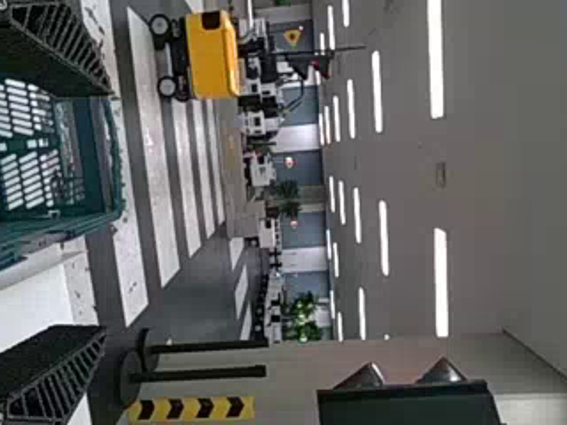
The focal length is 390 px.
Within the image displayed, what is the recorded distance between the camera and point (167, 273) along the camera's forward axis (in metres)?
3.29

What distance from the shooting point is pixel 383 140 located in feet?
20.14

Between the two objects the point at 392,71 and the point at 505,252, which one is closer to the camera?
the point at 505,252

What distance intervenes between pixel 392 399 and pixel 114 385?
5.170ft

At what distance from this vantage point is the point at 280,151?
12416mm

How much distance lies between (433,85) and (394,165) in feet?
5.82

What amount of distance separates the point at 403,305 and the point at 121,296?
4.43 metres

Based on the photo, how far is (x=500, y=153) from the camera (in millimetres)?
2941

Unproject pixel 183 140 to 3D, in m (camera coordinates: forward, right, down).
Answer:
(4.132, -1.099, -0.787)

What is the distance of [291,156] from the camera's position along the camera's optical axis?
12474 mm

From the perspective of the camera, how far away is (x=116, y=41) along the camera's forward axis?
257.0 cm

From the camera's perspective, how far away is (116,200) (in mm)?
448

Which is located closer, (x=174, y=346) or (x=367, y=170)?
(x=174, y=346)

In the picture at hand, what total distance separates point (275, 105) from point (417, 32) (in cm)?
533.3

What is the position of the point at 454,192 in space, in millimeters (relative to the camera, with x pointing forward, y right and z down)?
(3770, 1616, -195)

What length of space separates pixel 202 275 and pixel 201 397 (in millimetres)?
2278

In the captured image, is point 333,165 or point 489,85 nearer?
point 489,85

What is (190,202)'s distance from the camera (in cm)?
427.9

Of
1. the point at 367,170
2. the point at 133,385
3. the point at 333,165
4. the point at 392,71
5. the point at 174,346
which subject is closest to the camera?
the point at 133,385

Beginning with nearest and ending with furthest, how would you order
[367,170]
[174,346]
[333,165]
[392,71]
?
[174,346]
[392,71]
[367,170]
[333,165]

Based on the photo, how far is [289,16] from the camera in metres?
11.99

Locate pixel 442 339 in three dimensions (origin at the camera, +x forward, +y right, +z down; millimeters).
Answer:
(3027, 1206, 971)

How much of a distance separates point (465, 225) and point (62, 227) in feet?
12.29
